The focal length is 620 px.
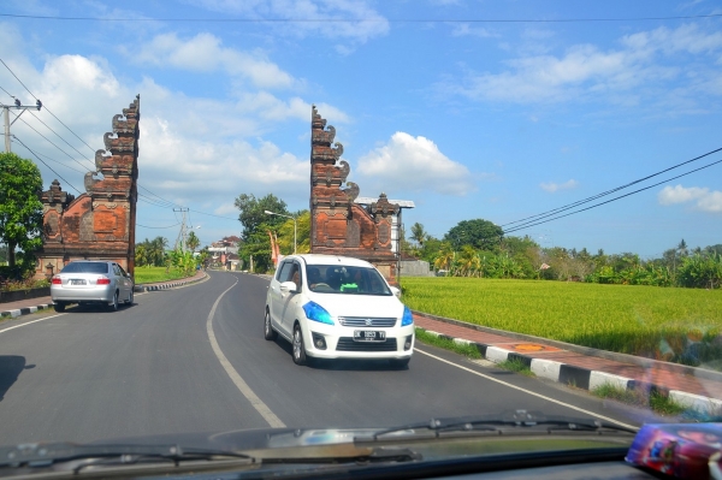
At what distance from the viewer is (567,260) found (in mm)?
74250

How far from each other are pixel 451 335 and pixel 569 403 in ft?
21.1

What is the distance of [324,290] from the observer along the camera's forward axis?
9.91m

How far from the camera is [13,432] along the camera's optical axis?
5.55 metres

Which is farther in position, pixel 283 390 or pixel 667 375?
pixel 667 375

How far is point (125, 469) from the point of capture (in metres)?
2.68

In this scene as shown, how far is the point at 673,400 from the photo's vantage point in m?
7.57

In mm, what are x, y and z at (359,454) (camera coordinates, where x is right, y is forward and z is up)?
(-9, 3004, -1034)

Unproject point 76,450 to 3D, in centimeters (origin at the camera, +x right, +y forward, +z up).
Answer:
(-131, 287, -97)

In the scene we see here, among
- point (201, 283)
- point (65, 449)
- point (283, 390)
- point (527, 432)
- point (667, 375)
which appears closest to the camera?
point (65, 449)

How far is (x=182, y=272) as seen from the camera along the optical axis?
66562 mm

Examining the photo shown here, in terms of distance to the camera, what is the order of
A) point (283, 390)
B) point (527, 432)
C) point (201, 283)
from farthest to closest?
point (201, 283) → point (283, 390) → point (527, 432)

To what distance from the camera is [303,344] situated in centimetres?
913

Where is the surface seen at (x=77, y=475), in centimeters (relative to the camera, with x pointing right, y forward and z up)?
(-118, 260, -99)

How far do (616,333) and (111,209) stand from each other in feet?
77.4

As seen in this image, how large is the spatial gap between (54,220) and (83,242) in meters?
1.59

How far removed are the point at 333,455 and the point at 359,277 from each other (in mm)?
7525

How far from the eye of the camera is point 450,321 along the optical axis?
17047 millimetres

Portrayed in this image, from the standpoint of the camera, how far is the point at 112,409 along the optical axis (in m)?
6.38

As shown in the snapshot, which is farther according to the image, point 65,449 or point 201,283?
point 201,283

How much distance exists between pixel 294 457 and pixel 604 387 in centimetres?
661

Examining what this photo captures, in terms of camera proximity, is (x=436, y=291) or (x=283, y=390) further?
(x=436, y=291)

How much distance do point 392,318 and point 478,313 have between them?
10.7 m
